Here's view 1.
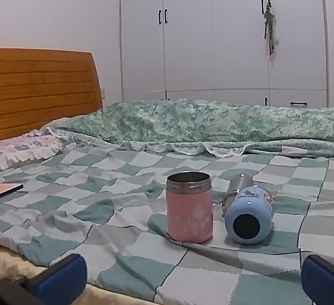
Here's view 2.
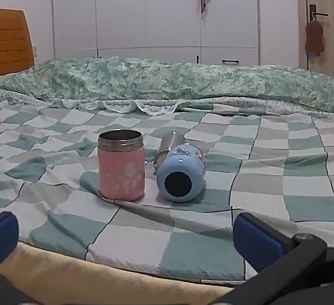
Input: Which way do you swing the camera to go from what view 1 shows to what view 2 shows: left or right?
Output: Right
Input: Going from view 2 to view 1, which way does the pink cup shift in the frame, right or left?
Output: Right
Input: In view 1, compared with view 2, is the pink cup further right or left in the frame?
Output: Right
